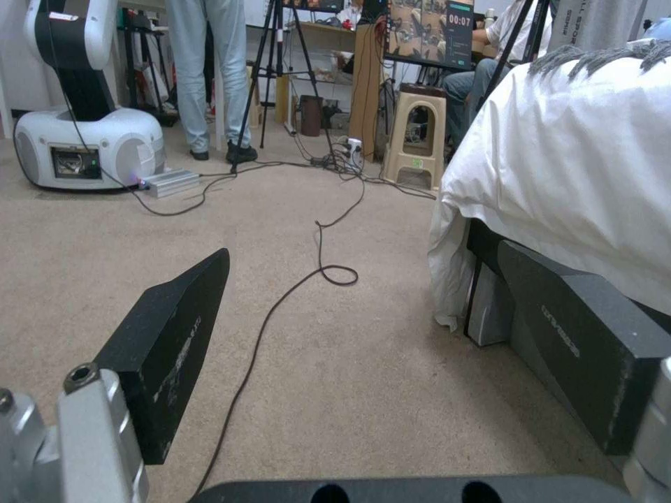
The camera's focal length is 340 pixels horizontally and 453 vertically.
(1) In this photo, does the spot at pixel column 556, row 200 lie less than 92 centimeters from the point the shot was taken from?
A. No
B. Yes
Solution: B
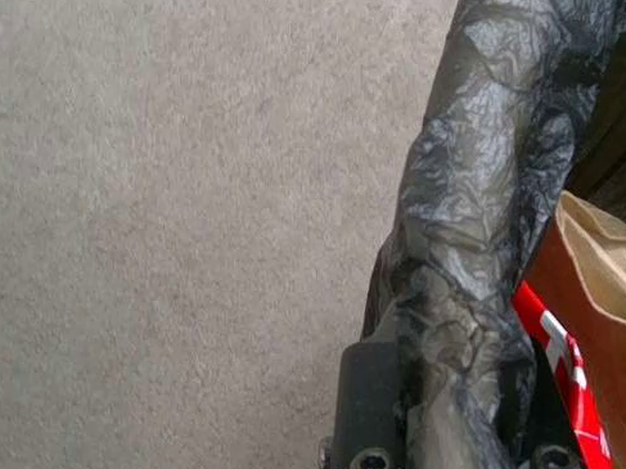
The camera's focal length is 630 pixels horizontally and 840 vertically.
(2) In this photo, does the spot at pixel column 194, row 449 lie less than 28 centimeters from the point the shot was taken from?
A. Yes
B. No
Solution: B
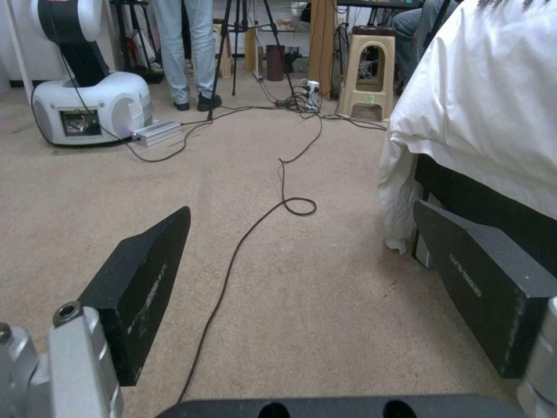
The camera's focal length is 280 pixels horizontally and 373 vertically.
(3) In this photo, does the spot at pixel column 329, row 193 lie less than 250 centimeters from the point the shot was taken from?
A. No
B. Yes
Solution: B
